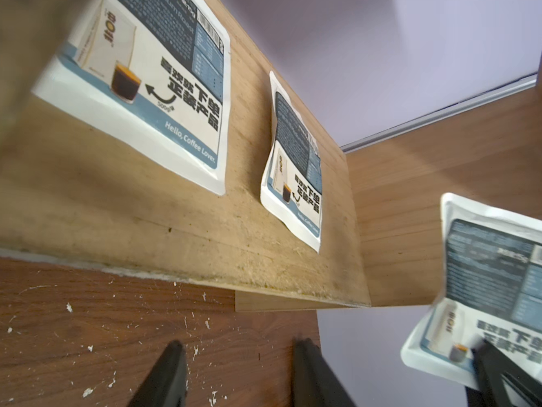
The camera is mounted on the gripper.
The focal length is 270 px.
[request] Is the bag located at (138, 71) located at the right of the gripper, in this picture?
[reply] nope
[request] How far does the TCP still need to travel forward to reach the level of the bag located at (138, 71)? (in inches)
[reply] 2.7 inches
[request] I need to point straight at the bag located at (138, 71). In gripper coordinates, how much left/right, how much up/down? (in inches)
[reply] left by 1.7 inches and up by 3.0 inches
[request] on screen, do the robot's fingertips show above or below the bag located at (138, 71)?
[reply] below
